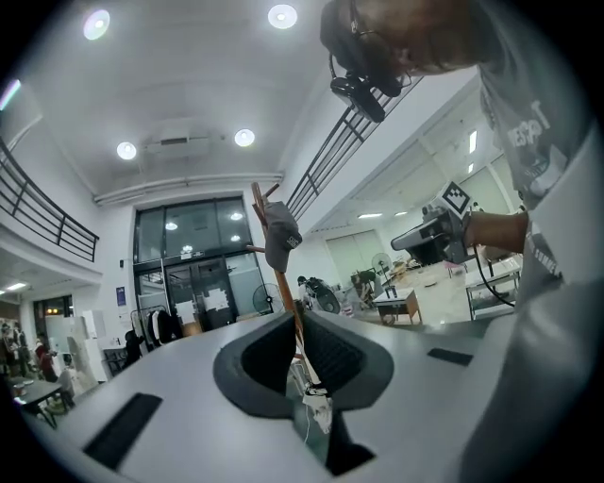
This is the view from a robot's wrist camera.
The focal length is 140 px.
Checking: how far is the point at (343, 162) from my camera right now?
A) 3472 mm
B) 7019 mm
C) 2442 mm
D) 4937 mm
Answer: C)
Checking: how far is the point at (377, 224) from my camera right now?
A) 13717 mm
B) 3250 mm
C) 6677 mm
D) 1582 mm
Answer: C)
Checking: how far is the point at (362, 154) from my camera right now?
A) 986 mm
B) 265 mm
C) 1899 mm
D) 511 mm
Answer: C)
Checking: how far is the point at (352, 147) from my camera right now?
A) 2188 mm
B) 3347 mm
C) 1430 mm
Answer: A)
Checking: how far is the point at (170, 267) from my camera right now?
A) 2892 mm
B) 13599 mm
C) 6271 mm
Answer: A)
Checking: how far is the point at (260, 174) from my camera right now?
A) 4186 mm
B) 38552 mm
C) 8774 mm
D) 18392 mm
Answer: A)
